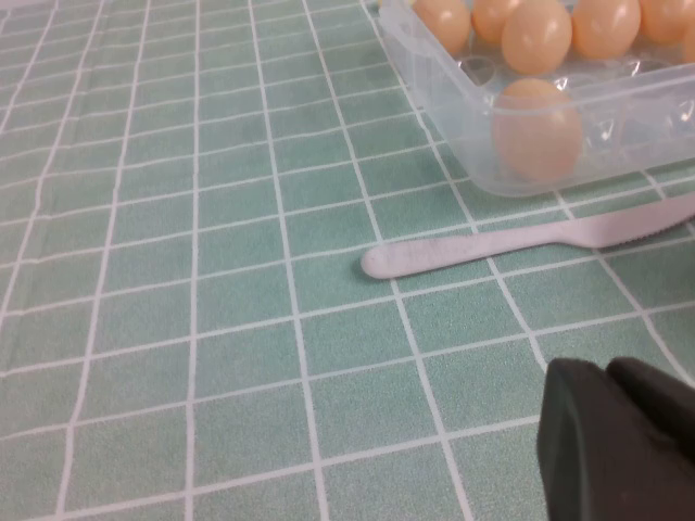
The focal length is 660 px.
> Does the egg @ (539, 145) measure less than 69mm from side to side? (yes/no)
Yes.
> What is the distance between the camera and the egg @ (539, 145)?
305mm.
